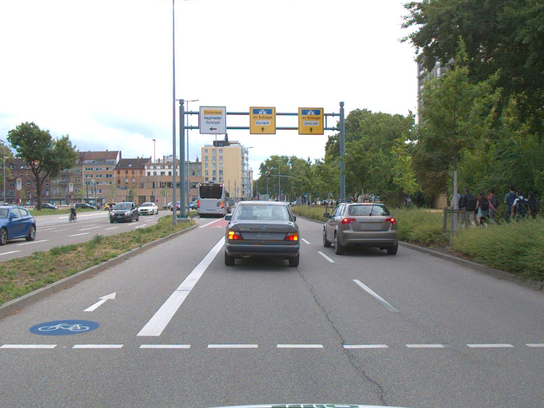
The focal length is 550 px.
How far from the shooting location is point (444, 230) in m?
16.4

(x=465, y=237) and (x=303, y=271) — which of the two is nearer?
(x=303, y=271)

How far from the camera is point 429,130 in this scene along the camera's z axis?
15901mm

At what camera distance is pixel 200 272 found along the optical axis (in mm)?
11242

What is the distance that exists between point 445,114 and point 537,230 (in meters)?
6.12

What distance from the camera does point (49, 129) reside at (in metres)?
71.8

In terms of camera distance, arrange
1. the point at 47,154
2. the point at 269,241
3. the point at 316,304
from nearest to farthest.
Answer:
the point at 316,304, the point at 269,241, the point at 47,154

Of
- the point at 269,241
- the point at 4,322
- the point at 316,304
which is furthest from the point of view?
the point at 269,241

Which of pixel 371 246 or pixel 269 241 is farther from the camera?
pixel 371 246

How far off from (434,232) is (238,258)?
8172 millimetres

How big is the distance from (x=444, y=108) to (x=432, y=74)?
105 centimetres

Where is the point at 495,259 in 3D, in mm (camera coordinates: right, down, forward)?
(4836, 1148, 11752)

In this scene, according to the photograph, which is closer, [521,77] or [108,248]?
[108,248]

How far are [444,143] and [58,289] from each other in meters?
11.5

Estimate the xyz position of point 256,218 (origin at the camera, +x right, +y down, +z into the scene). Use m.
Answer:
(-0.38, 0.34, 13.36)

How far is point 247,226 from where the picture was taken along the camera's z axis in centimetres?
1121

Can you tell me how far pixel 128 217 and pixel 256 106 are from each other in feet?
44.7

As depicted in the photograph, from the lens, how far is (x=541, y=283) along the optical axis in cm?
954

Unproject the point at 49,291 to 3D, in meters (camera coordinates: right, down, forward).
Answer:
(-3.34, 1.26, 8.35)

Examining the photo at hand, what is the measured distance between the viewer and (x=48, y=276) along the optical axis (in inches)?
383

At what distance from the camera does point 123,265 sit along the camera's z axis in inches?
478

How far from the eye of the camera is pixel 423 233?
17056 mm

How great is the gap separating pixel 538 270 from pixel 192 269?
679 centimetres
